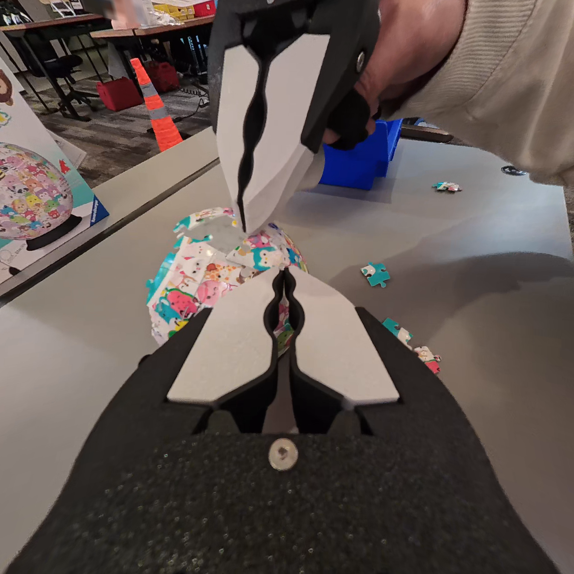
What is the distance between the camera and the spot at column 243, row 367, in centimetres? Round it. around 7 cm
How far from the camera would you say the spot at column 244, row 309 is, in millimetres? around 94 mm
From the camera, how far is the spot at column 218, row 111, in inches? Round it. around 5 in
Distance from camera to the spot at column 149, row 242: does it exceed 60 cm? no
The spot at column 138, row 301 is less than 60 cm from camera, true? yes
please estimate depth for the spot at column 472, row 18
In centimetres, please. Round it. around 13 cm
